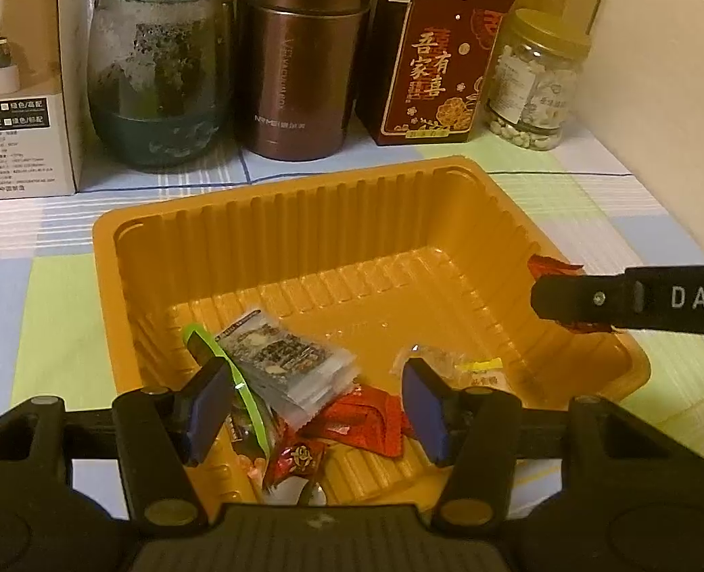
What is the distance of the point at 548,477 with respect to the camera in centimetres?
27.2

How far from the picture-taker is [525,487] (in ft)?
0.872

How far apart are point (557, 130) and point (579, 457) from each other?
54.2cm

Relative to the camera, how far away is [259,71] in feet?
1.273

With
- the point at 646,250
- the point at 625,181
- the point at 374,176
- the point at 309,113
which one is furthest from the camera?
the point at 625,181

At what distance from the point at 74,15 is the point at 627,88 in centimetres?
61.8

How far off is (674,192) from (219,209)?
522 millimetres

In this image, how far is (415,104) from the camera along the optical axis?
0.459 m

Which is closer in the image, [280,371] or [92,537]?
[92,537]

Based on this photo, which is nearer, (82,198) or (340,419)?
(340,419)

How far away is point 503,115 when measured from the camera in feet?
1.742

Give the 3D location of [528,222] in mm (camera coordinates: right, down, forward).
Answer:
(123, -42, 335)

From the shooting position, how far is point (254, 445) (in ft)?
0.787

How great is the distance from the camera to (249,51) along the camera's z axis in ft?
1.247

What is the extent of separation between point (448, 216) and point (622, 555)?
34.4cm

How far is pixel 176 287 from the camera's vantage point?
1.013ft

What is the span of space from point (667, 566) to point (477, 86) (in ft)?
1.611

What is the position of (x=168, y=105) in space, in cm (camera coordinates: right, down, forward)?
(-14.2, -13.8, 35.4)

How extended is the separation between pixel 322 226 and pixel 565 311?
0.187 m

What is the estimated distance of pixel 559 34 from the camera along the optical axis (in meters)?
0.462

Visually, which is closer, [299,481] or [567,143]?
[299,481]

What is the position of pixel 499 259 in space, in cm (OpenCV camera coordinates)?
(10.6, -1.8, 35.1)

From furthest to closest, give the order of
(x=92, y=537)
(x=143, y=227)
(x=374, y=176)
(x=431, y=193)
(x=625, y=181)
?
(x=625, y=181)
(x=431, y=193)
(x=374, y=176)
(x=143, y=227)
(x=92, y=537)
